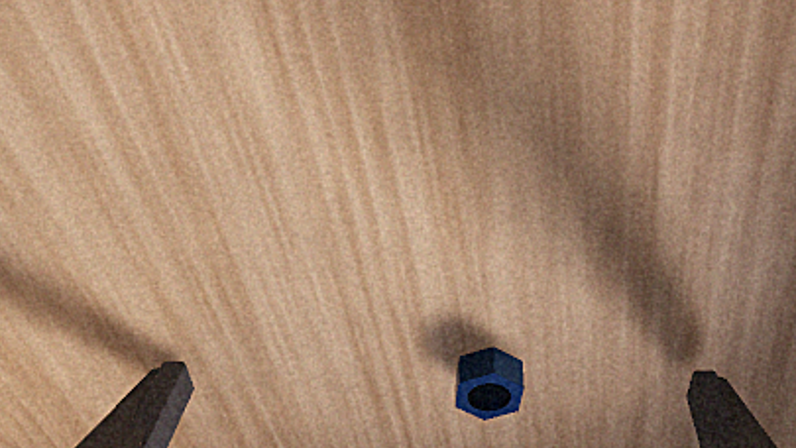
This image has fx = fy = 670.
Quick one: fingertip distance to the bin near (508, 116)? Report lengths in inches. Answer in a sentence.

The gap between the jaw tips and the bin is about 2.4 inches.

How far off are the gripper fingertips from the nut? Report lengths in inches. Tell me briefly.

Straight-line range from the fingertips to the nut: 0.4 inches.

